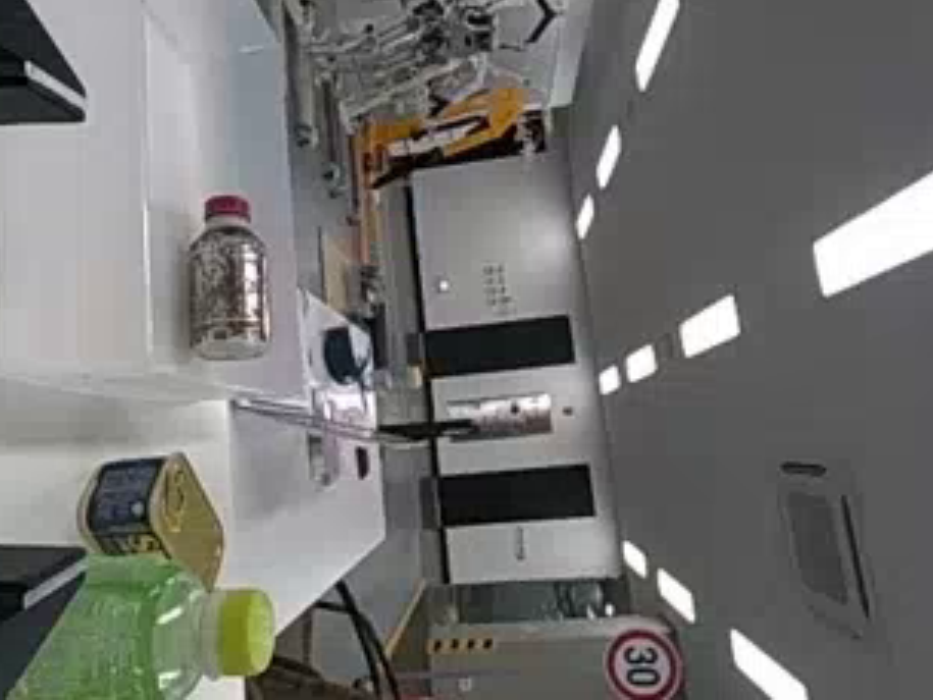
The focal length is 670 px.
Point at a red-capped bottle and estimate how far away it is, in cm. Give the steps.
Position in the image: (234, 285)
Endpoints: (227, 197), (227, 359)
Span in the image = 359 - 197 = 162 px
True span ≈ 13.4 cm
Distance = focal length · true span / span in the image = 670 · 13.4 / 162 = 55.4 cm
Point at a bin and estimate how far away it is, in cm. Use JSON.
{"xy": [68, 249], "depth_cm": 32.4}
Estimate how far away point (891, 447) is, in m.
2.690
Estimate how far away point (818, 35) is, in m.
3.074
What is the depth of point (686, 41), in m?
4.542
